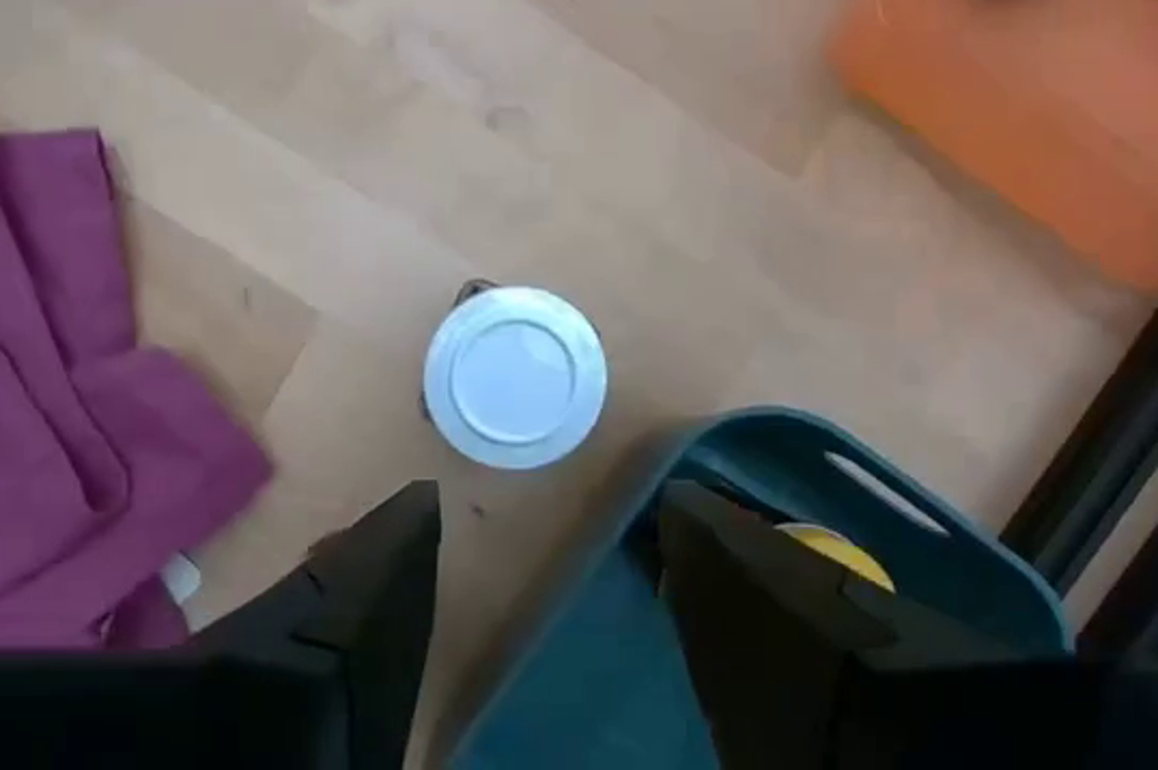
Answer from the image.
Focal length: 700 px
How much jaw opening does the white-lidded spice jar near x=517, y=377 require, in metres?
about 0.045 metres

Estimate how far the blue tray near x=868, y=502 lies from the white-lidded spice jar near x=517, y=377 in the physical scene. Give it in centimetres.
about 16.8 centimetres

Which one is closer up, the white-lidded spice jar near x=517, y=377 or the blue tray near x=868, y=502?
the white-lidded spice jar

